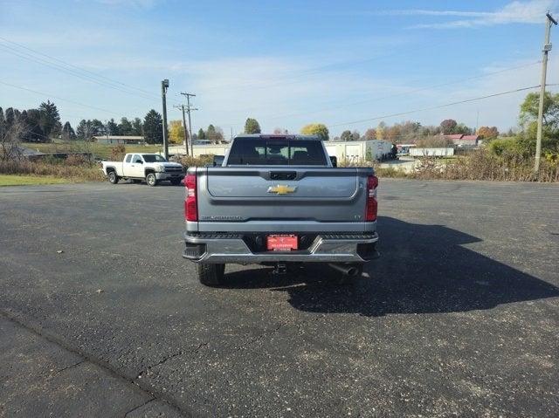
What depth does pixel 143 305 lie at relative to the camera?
4648mm

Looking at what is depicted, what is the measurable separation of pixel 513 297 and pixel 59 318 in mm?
5264

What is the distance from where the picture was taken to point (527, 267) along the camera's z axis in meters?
6.13

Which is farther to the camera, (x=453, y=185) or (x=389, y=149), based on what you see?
(x=389, y=149)

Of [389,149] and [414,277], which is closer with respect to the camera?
[414,277]

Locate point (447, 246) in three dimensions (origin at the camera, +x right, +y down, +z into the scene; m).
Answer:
(3.21, 0.72, 7.61)

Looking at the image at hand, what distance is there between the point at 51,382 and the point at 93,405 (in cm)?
53

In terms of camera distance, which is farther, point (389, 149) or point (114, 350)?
point (389, 149)

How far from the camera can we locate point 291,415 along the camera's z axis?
269 cm

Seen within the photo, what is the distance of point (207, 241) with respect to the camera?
4.13m

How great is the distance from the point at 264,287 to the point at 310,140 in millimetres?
2540

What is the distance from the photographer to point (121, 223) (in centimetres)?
1020

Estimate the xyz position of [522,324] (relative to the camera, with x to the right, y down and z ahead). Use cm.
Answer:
(252, 120, 414)

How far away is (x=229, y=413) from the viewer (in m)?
2.72

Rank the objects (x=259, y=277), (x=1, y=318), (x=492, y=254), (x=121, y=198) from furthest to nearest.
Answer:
1. (x=121, y=198)
2. (x=492, y=254)
3. (x=259, y=277)
4. (x=1, y=318)

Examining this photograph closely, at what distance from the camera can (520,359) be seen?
11.2 ft

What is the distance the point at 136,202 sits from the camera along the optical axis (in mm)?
15094

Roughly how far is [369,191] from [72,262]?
5.06 metres

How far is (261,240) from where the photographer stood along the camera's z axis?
4.21m

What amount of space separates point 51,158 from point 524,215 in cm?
5273

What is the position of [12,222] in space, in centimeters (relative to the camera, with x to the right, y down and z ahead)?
(-707, 37, 1057)

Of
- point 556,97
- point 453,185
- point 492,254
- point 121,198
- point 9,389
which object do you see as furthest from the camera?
point 556,97

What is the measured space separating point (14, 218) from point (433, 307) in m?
11.5
